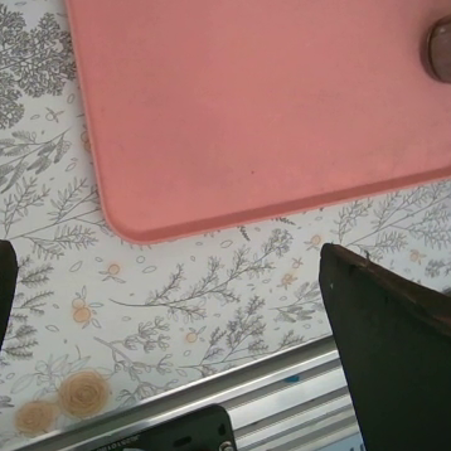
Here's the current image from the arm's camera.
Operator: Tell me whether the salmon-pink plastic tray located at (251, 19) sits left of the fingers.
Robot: No
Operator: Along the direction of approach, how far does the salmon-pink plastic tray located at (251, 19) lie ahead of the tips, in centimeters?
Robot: 27.4
